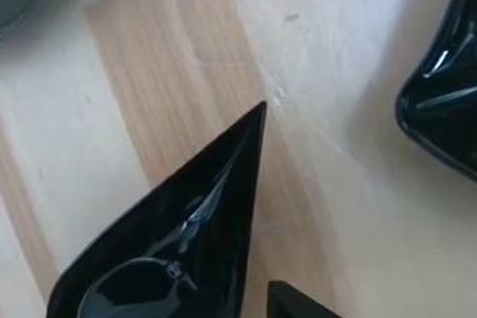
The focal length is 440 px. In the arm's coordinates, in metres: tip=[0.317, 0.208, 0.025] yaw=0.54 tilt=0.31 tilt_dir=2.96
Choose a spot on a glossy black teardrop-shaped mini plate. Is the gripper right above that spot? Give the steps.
Glossy black teardrop-shaped mini plate: at (165, 259)
Where the gripper would land: (251, 284)
Offset right in the picture: about -0.020 m
Offset up in the picture: about 0.008 m
Picture right, in the arm's axes = (cos(yaw), sin(yaw)) = (cos(0.54), sin(0.54)) = (0.858, 0.514)
Picture up, in the arm's axes = (-sin(yaw), cos(yaw)) = (-0.514, 0.858)
Move = offset right * picture right + offset up * picture up = -0.020 * (0.858, 0.514) + 0.008 * (-0.514, 0.858) = (-0.021, -0.003) m
Target = tip + move = (0.317, 0.208) + (-0.021, -0.003) = (0.296, 0.205) m
Distance to move = sqrt((-0.021)^2 + (-0.003)^2) = 0.021 m
Lined up (within 0.02 m)? 0.021 >= 0.02, so no
